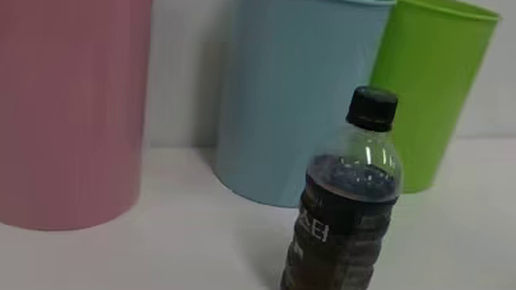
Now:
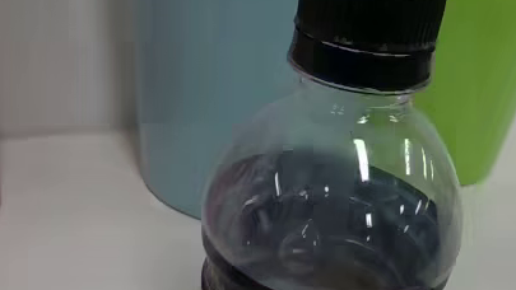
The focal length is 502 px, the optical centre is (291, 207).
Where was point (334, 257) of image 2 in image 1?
[359, 185]
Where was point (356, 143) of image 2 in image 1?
[366, 148]
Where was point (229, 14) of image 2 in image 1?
[292, 87]
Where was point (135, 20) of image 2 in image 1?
[232, 85]
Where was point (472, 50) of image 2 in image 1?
[418, 109]
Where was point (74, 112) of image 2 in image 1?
[170, 134]
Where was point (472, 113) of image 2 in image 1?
[418, 145]
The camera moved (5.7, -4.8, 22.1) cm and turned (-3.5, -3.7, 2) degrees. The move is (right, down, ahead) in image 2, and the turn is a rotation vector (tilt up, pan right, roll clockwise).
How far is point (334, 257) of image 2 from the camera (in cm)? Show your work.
Match in image 1: (359, 185)
Lens distortion: small
Without the rotation = (359, 185) rotated by (3.5, 3.7, -2) degrees = (391, 151)
Disparity in y = 151 − 257 = -106 px
Pixels from centre = 151 − 207 = -56 px
Depth = (focal length × move down − pixels from centre × move ahead) / disparity = (502 × (-4.8) − (-56) × 22.1) / (-106) = (-2409.6 − (-1237.6)) / (-106) = -1172 / (-106) = 11.1 cm
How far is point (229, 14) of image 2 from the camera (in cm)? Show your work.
Match in image 1: (292, 87)
Lens distortion: small
Without the rotation = (292, 87) rotated by (3.5, 3.7, -2) degrees = (320, 53)
Disparity in x = 320 − 229 = 91 px
Pixels from centre = 320 − 291 = 29 px
Depth = (focal length × move right − pixels from centre × move ahead) / disparity = (502 × 5.7 − 29 × 22.1) / 91 = (2861.4 − 640.9) / 91 = 2220.5 / 91 = 24.4 cm
